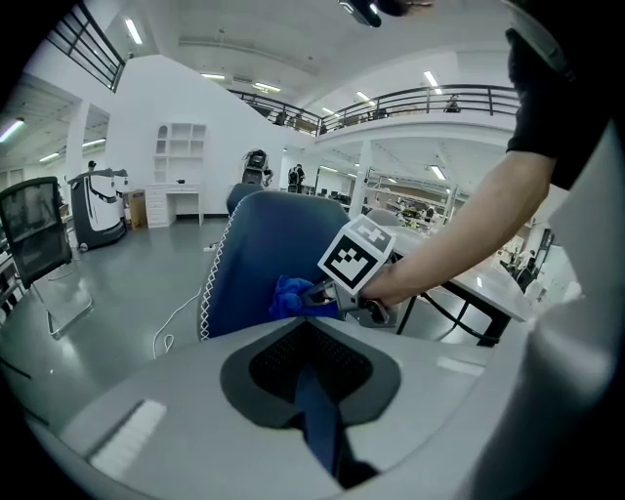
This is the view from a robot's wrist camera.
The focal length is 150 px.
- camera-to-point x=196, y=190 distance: 211 centimeters
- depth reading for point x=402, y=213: 272 centimeters
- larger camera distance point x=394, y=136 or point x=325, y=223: Point x=394, y=136
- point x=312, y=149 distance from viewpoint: 488 centimeters
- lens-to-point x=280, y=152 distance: 308 centimeters
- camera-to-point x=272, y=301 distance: 24 centimeters
